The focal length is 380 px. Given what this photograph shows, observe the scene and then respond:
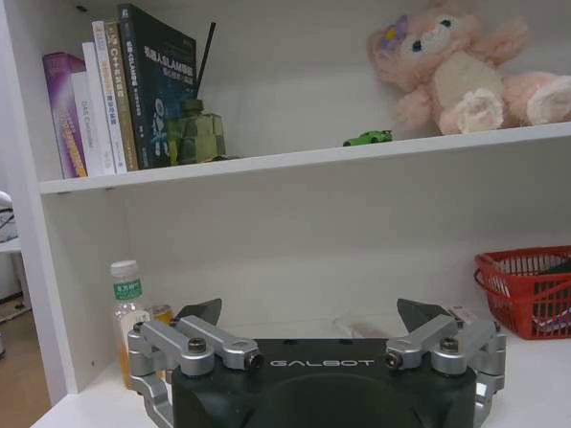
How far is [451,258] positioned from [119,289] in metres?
0.630

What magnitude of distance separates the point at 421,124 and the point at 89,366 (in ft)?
2.350

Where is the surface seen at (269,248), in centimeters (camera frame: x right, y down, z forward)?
(-3.3, 7.3, 80.0)

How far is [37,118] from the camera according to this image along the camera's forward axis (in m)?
0.591

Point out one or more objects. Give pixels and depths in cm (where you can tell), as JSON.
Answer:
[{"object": "green-labelled bottle", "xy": [126, 305], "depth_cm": 60.4}, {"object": "red basket", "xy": [537, 286], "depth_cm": 59.0}, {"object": "tiny green car", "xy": [367, 138]}]

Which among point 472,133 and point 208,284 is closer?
point 472,133

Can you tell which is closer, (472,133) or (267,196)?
(472,133)

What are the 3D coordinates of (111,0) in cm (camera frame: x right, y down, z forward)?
(-32.3, -39.7, 70.5)

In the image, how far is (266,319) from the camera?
0.817 metres

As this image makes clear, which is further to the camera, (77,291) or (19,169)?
(19,169)

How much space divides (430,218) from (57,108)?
707 millimetres

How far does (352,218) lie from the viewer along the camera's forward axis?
77.7 cm

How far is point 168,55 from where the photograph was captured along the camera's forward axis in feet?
2.225

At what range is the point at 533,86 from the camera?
55.2 centimetres

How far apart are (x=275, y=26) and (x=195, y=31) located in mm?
161

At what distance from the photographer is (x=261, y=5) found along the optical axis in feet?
2.450

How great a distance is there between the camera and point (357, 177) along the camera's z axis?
0.766m

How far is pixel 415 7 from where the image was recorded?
2.366 feet
